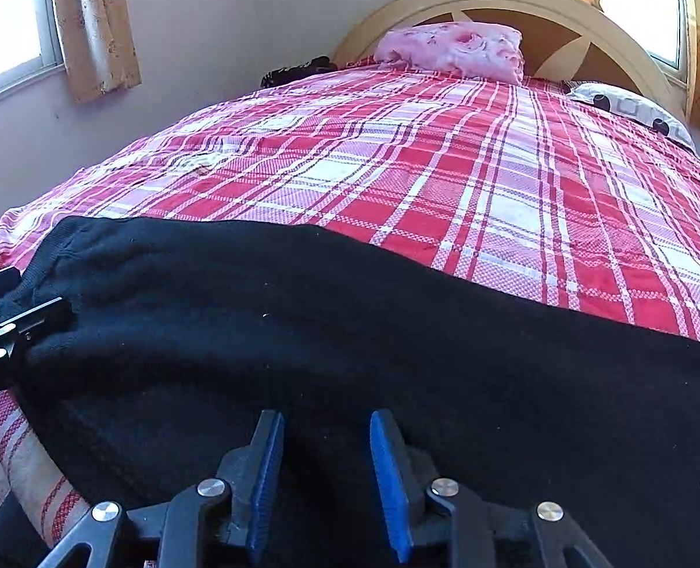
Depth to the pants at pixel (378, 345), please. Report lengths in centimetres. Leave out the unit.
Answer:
13.7
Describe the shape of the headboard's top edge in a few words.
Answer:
curved arch
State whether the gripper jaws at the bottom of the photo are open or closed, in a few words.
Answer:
open
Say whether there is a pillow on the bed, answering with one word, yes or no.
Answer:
yes
